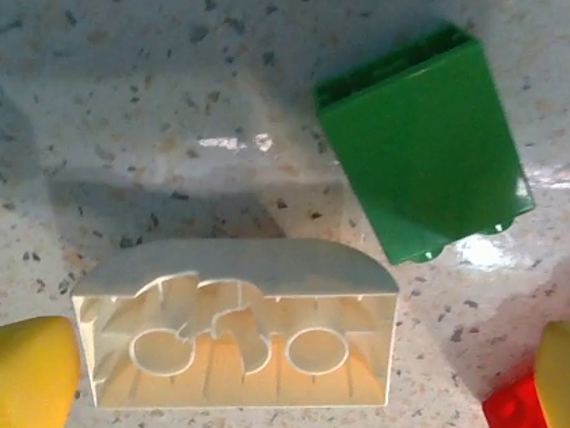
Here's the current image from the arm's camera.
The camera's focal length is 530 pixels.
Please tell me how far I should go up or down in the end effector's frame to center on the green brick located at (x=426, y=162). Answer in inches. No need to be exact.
up: 1
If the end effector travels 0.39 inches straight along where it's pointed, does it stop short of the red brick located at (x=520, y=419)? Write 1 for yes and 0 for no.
1
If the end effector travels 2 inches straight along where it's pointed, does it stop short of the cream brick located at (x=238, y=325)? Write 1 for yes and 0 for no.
0
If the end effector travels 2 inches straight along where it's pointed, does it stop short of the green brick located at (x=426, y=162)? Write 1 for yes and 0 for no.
0
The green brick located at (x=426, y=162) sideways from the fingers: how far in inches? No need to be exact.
right: 1
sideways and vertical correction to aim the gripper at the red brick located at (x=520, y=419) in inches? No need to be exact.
right: 2 / down: 2
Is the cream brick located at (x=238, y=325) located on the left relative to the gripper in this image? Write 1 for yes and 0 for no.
1
